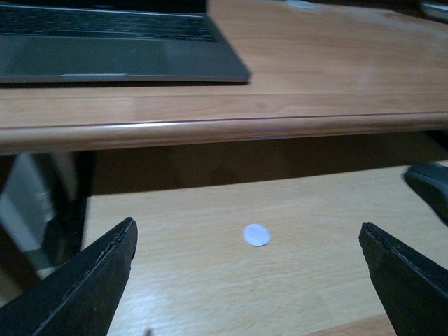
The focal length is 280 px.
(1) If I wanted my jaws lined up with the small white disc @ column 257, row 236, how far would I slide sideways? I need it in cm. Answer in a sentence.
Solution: To line the gripper up with the small white disc @ column 257, row 236, it needs to move 2.3 cm to the right.
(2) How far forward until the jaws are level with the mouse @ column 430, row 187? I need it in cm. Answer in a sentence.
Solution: The gripper's remaining advance to be level with the mouse @ column 430, row 187 is 19.5 cm.
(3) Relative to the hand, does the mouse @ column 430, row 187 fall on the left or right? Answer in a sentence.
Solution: The lateral correction needed for the mouse @ column 430, row 187 is to the right.
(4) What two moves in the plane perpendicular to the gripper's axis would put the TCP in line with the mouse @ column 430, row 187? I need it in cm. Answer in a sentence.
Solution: The sideways and vertical offset from the gripper's axis to the mouse @ column 430, row 187 is 23.6 cm to the right and 11.0 cm down.
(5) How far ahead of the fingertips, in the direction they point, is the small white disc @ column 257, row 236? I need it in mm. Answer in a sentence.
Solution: Counting only the direction the gripper points, the small white disc @ column 257, row 236 is ahead of the jaw tips by 122 mm.
